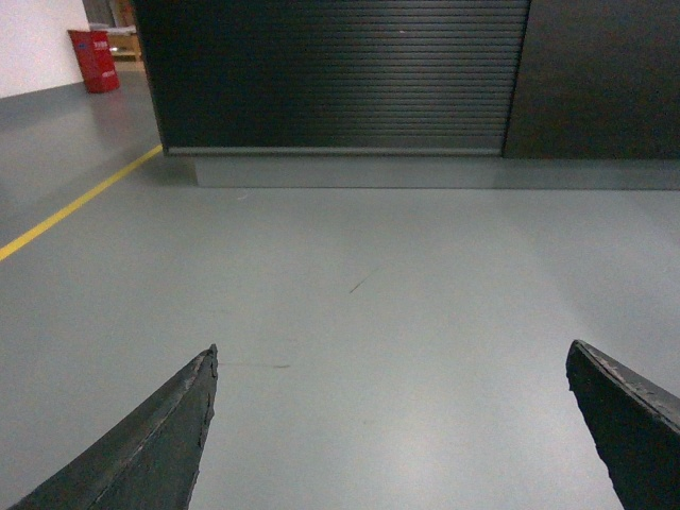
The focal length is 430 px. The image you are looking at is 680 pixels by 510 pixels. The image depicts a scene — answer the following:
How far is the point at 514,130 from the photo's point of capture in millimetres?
1592

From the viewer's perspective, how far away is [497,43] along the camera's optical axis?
147.1 cm

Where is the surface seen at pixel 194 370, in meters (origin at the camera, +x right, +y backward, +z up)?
(-0.032, -0.089, -0.022)

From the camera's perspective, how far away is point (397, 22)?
57.90 inches

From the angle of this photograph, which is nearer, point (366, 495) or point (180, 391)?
point (180, 391)

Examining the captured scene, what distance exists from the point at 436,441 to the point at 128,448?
78.4 cm

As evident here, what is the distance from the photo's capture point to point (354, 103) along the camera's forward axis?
1.589m

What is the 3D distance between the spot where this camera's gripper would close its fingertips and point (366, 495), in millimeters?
683

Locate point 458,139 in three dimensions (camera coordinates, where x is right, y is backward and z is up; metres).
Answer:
(0.418, -1.626, 0.472)

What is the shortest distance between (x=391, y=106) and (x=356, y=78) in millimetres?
165

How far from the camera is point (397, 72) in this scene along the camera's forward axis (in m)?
1.543

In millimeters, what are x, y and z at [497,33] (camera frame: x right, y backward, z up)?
(512, -1460, 792)

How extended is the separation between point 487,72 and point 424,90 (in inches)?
8.86

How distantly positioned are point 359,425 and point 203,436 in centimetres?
76.0

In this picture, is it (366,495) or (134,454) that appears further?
(366,495)

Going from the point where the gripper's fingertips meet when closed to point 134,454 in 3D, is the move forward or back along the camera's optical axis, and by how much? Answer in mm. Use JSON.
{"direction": "back", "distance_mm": 32}

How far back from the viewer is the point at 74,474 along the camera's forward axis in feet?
0.215

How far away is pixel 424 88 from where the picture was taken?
1558mm

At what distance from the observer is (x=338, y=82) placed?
1.548 meters

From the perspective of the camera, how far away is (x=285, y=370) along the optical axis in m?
0.921

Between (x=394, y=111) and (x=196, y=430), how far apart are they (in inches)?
64.38

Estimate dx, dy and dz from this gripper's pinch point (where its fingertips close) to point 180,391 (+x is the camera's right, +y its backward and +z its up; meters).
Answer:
(-0.042, 0.018, -0.002)
